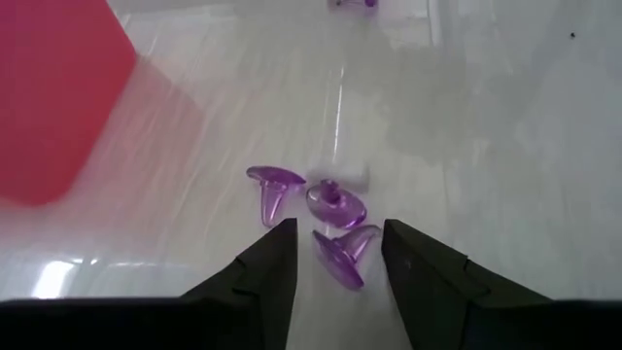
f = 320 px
Input: What's the vertical misalignment between the gripper heading and the pink bin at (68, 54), seen in the wrist cam in centimetres?
Output: up: 6.0
Input: Left or right: which way must the jaws travel to line up with the pink bin?
Output: left
Input: How far does the camera sit from the pink bin in centimetres? Number only.
Output: 14.2
